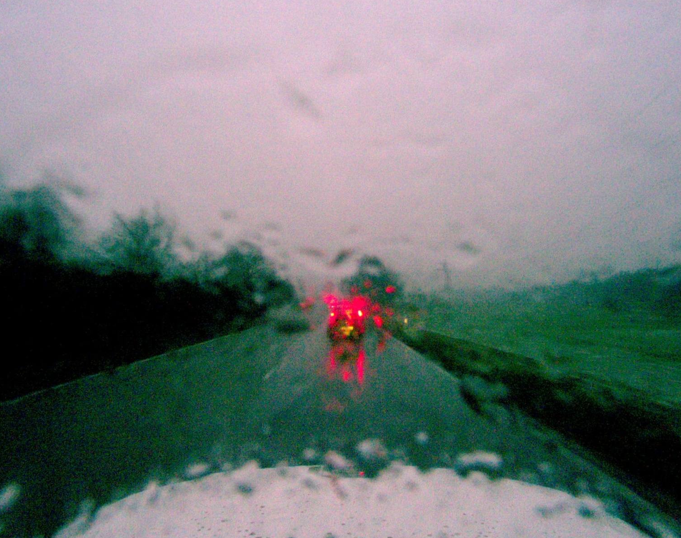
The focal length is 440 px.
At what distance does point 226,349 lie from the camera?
14.5 metres

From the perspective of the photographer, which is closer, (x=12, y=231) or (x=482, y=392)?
(x=482, y=392)

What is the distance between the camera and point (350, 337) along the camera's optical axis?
17.4 metres

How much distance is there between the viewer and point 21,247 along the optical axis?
1613cm

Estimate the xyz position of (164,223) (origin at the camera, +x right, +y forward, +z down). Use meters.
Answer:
(-11.33, 28.35, -2.81)

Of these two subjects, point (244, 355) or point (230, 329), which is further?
point (230, 329)

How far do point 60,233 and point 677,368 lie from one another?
32.3 meters

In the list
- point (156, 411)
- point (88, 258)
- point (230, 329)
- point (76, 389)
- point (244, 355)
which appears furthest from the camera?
point (230, 329)

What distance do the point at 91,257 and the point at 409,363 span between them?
50.7 ft

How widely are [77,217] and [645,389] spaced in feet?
86.1

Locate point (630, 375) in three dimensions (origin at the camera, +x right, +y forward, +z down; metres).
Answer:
(15.58, 23.37, 5.74)

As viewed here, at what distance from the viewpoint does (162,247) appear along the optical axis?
1212 inches

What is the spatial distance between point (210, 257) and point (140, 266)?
698 inches

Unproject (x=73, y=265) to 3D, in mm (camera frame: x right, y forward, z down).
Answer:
(-10697, 17508, -83)

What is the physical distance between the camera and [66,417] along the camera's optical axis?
234 inches

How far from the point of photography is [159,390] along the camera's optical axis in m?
7.59

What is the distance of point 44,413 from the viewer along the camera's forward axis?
6191 millimetres

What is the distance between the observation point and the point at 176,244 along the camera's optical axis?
27806mm

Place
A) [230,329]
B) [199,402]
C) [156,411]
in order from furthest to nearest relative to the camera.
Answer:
[230,329] → [199,402] → [156,411]

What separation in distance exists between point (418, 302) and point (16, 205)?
54.3 feet

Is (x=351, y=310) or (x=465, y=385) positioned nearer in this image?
(x=465, y=385)

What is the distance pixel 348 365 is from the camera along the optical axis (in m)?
17.2

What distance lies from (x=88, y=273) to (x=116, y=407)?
15.8 meters
